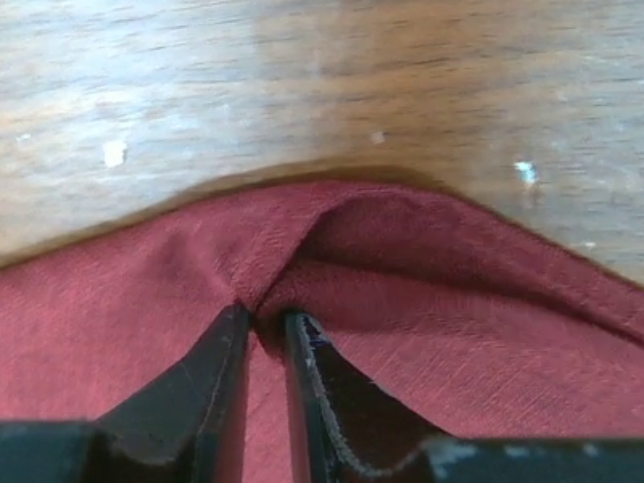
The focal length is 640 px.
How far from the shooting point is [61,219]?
15.3 centimetres

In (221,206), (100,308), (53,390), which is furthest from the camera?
(53,390)

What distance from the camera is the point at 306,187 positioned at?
13.3 cm

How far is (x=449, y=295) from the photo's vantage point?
0.142 meters

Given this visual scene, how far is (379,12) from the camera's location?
11.2 cm

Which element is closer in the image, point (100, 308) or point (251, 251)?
point (251, 251)

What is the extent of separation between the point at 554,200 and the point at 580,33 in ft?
0.106

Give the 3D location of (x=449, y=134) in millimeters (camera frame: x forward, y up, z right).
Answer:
(122, 20, 24)

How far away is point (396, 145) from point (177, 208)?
0.171 ft

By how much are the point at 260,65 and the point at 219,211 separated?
0.034m

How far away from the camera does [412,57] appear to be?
11.5cm

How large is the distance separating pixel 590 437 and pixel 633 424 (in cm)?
13.9

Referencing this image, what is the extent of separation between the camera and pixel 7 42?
12.8 cm

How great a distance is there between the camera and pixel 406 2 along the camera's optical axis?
110 millimetres

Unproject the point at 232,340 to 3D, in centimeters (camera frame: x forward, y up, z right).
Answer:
(11.8, -1.9, -1.7)

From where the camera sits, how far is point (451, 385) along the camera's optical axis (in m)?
0.156

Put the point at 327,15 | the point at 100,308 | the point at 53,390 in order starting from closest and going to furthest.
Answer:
the point at 327,15 < the point at 100,308 < the point at 53,390

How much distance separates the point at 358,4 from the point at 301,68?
1.6 centimetres

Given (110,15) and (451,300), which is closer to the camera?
(110,15)

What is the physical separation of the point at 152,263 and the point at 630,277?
0.342 ft

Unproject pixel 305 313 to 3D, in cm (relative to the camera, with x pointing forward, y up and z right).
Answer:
(13.9, -1.6, -0.4)

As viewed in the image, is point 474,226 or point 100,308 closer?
point 474,226

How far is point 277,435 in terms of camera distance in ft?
0.600
